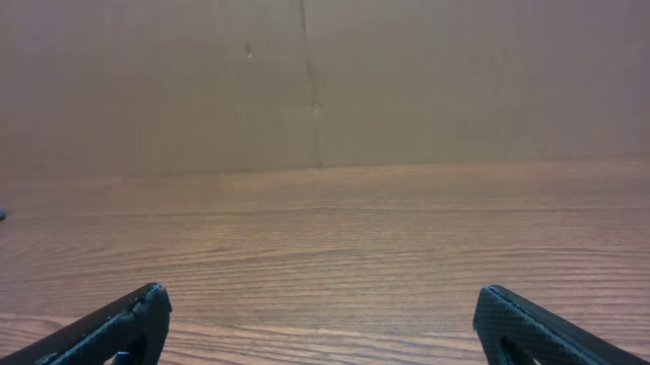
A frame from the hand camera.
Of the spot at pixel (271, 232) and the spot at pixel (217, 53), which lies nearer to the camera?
The spot at pixel (271, 232).

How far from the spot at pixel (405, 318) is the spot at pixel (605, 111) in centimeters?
50.9 cm.

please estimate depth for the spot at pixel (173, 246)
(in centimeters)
45.4 cm.

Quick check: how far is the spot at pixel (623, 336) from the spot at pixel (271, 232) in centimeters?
37.5 cm.

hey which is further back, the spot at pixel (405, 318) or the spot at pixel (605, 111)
The spot at pixel (605, 111).

